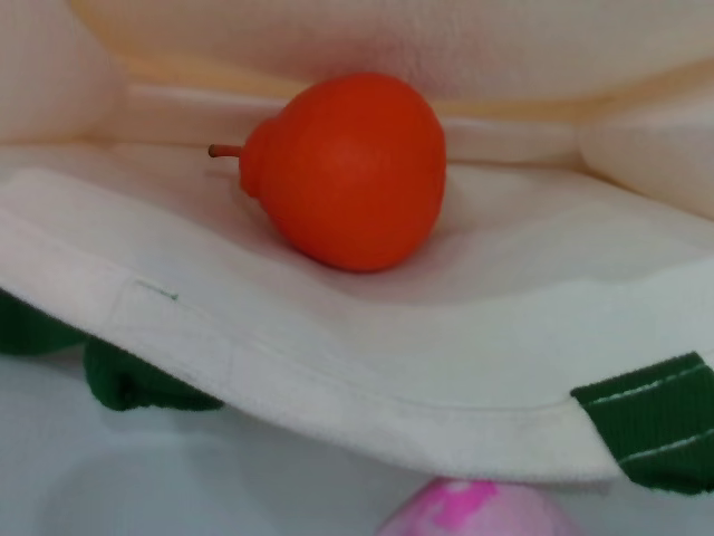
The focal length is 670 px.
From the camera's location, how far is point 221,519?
0.196 metres

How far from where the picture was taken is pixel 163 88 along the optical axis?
0.894 feet

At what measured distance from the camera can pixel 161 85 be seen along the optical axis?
0.272 m

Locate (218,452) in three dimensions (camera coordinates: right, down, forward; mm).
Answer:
(-46, 57, 213)

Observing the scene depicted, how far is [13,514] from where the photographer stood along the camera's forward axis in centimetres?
19.8

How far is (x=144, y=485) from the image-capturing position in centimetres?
20.2

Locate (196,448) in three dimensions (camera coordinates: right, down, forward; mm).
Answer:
(-53, 56, 213)

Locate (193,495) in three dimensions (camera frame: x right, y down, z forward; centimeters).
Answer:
(-5.0, 6.7, 20.1)

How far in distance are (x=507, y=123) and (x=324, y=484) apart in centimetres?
16.5

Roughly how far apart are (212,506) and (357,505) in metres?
0.043

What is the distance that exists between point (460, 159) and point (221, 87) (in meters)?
0.105

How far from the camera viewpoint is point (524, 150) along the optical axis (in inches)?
11.47

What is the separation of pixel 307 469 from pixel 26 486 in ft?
0.276

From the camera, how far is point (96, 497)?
20.1 centimetres

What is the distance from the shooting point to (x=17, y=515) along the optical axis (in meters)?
0.198

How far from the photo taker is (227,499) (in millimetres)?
201
